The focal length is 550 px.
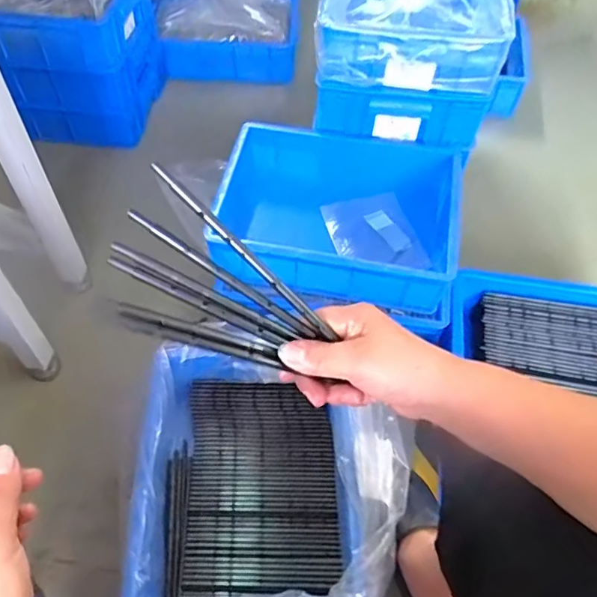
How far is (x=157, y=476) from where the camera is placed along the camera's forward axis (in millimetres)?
789

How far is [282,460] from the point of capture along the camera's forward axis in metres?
0.871

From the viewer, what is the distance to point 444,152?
1.077 meters

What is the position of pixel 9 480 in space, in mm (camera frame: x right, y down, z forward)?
(-177, 111, 324)

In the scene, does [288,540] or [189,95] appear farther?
[189,95]

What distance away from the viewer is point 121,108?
128.6 cm

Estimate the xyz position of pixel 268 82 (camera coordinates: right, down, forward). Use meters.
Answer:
(-0.088, -0.618, 1.609)

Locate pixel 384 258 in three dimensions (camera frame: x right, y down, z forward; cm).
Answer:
(15.6, -7.3, 102.4)

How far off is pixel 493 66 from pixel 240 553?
88.9 cm

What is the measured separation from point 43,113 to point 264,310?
1212 millimetres

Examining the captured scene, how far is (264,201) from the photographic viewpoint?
1.083 meters

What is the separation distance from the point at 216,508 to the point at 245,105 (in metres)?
1.166

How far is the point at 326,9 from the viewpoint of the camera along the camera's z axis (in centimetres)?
100.0

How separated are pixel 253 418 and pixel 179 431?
12.8 cm

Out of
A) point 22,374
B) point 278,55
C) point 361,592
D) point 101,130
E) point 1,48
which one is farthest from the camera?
point 278,55

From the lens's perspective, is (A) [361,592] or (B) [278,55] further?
(B) [278,55]

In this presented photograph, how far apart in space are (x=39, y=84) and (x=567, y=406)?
4.334 ft

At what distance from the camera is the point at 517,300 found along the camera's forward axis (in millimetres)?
1015

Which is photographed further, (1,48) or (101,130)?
(101,130)

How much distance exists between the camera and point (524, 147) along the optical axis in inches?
62.91

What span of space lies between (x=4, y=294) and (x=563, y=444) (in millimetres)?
739

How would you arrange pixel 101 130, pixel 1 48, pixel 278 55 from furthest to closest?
pixel 278 55, pixel 101 130, pixel 1 48

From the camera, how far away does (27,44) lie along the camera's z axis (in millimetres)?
1189
